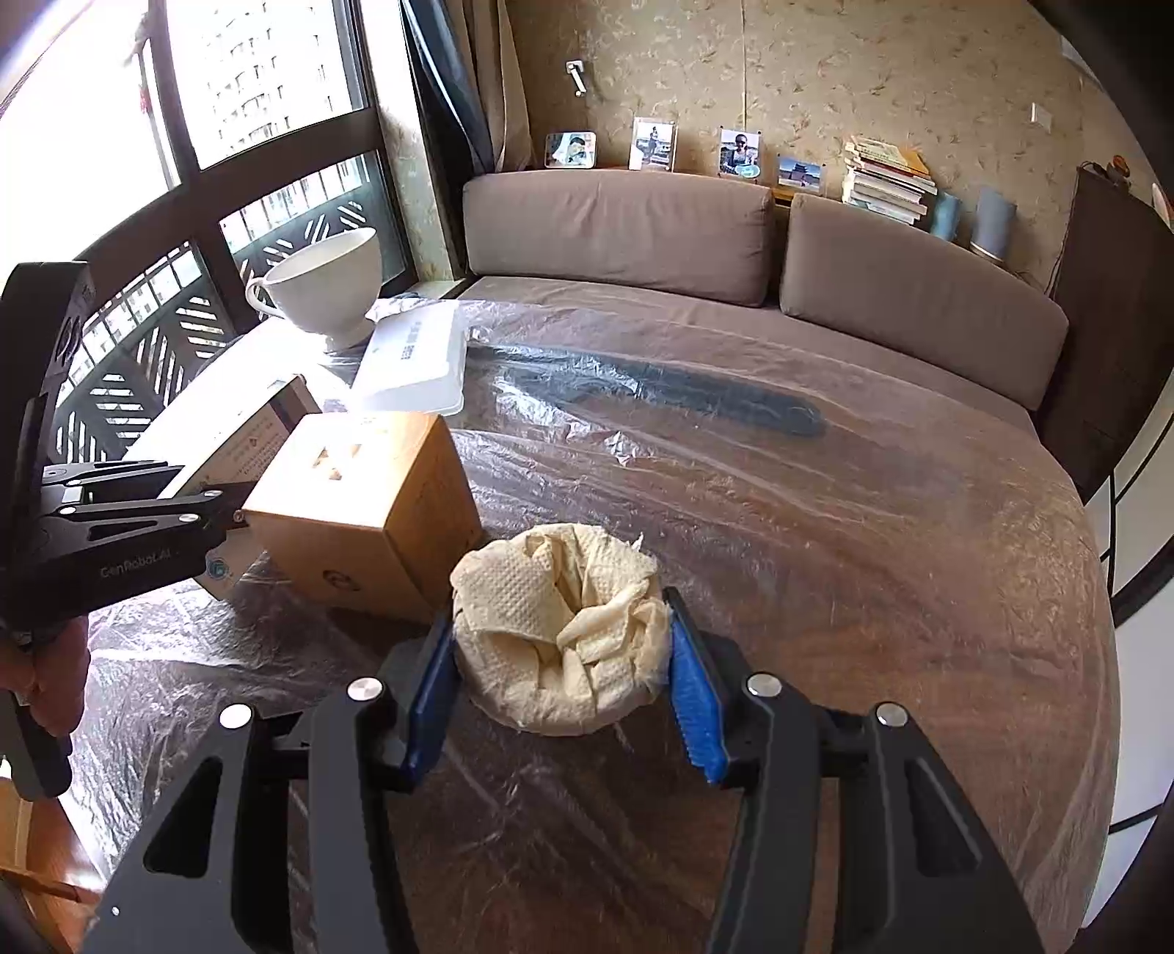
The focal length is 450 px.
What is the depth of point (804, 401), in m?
0.206
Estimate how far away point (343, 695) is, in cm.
6.9
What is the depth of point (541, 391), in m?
0.224
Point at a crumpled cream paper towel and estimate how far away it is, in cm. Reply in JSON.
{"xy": [562, 624], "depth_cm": 10.3}
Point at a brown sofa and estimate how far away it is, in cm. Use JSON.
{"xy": [624, 235], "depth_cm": 109.9}
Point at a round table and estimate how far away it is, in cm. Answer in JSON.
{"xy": [881, 551], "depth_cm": 14.8}
